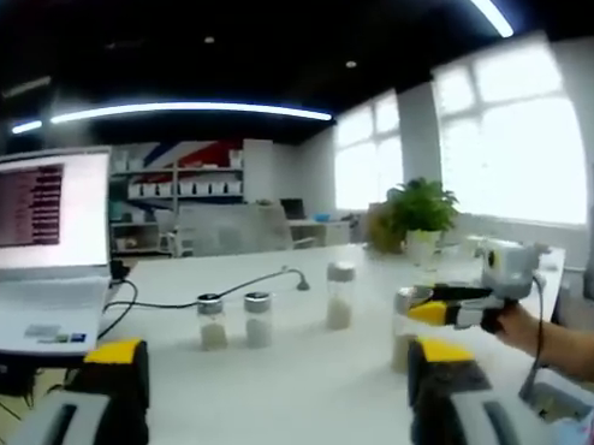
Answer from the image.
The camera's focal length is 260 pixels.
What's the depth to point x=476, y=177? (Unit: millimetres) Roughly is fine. 2115 mm.
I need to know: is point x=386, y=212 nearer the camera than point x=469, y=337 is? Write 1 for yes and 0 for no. 0
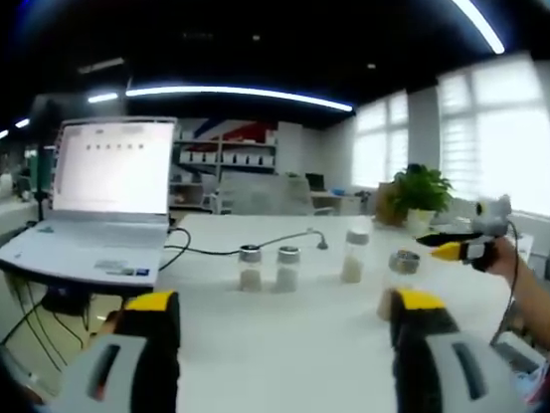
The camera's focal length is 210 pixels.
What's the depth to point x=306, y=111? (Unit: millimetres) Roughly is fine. 5279 mm.
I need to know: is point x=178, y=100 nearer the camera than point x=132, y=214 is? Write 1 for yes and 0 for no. 0
